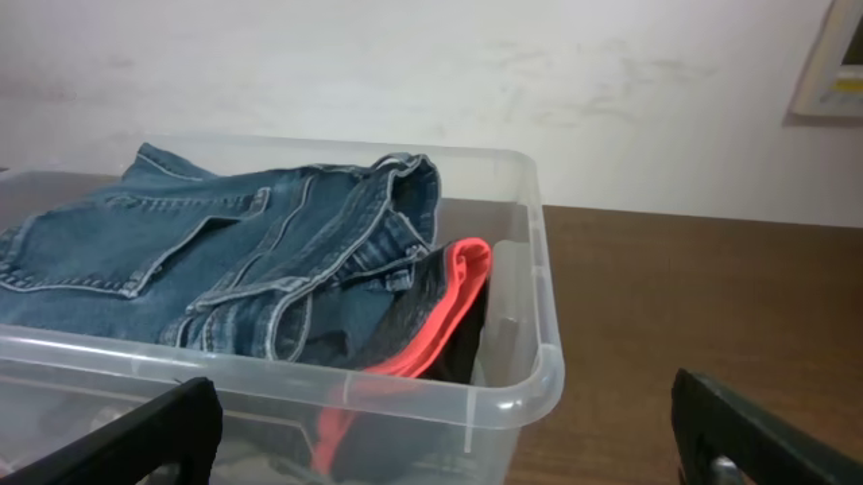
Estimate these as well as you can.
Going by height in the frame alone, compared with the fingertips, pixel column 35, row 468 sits lower.
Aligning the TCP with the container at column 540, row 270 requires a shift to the right.
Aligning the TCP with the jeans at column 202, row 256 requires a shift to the left.
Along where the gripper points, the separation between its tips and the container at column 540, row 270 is 11 cm.
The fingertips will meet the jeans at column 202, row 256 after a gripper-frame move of 14 cm to the left, 5 cm down and 16 cm forward.
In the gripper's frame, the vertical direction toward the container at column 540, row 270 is down.
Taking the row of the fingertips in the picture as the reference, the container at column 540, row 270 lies above it.
